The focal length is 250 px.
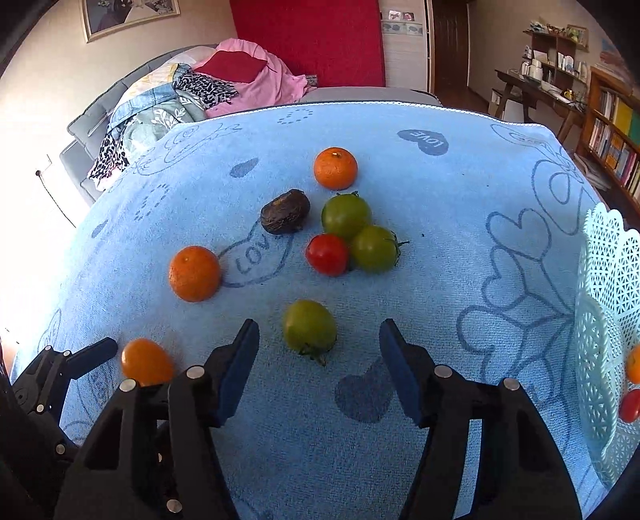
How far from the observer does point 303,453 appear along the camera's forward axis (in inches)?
3.94

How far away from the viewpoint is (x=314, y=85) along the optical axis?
7.679ft

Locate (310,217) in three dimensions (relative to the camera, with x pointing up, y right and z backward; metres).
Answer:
(0.037, -0.005, -0.199)

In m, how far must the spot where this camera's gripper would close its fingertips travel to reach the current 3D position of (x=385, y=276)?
0.058

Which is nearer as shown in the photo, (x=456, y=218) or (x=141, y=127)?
(x=456, y=218)

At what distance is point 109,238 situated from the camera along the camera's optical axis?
232 millimetres

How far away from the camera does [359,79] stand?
7.370 ft

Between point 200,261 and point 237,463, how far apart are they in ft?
0.421

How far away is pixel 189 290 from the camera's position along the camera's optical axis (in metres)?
0.148

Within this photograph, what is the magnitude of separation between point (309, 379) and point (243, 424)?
0.048 meters

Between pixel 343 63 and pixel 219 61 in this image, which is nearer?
pixel 219 61

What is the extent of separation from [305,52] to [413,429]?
323.6 cm

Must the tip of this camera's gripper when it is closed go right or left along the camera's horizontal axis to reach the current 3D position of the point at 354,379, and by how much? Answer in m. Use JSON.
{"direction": "right", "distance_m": 0.019}

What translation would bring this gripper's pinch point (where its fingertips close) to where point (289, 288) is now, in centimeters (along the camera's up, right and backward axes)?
(1.9, -1.9, -3.2)

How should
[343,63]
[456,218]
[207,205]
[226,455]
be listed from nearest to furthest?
[226,455]
[456,218]
[207,205]
[343,63]

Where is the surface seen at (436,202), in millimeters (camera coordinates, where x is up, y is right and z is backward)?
(51, 101, -188)

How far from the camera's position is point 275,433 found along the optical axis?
10.8cm

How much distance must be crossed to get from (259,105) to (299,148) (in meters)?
1.242

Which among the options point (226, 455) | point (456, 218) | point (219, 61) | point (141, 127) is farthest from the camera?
point (219, 61)

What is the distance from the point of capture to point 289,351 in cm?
13.6

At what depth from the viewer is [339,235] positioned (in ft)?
0.520

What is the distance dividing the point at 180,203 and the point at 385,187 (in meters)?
0.217

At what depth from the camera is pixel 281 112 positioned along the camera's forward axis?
378 millimetres

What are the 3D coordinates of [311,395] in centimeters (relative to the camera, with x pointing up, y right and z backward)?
(-7.2, -0.3, -11.9)

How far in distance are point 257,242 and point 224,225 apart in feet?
0.143

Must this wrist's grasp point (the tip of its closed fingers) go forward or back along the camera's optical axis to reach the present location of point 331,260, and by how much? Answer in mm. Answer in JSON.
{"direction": "forward", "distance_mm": 20}
